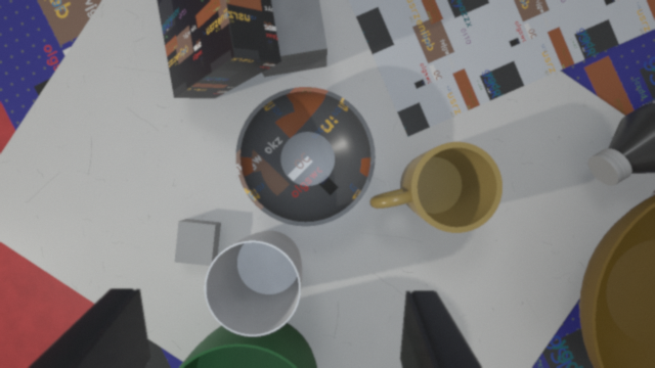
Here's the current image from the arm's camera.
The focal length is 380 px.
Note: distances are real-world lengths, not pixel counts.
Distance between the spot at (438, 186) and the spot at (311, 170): 12 cm
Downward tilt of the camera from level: 89°
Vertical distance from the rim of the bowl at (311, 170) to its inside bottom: 4 cm
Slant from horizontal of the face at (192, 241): 0°
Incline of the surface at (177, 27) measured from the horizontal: 47°
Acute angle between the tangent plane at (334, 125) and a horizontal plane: 37°
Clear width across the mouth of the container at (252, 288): 7 cm
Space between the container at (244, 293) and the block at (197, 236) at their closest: 2 cm
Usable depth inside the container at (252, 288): 8 cm
